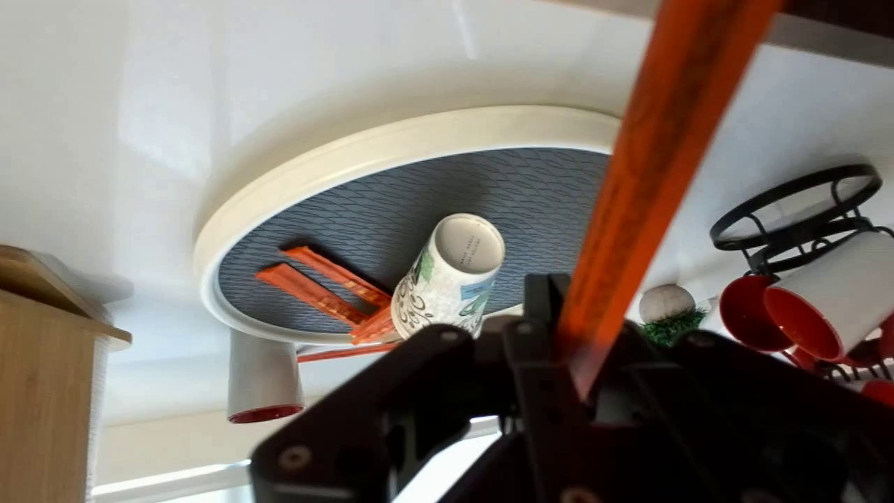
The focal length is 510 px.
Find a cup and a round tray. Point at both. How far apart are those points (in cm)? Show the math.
Cup: pixel (442, 292), depth: about 41.5 cm
Round tray: pixel (504, 163), depth: about 36.2 cm
Difference in the image plane: about 10.6 cm
Depth difference = 41.5 - 36.2 = 5.3 cm
Total distance = sqrt(difference in the image plane^2 + depth difference^2) = sqrt(10.6^2 + 5.3^2) = 11.9 cm
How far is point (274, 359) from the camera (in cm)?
59.3
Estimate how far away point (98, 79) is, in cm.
25.7
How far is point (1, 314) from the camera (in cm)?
37.8
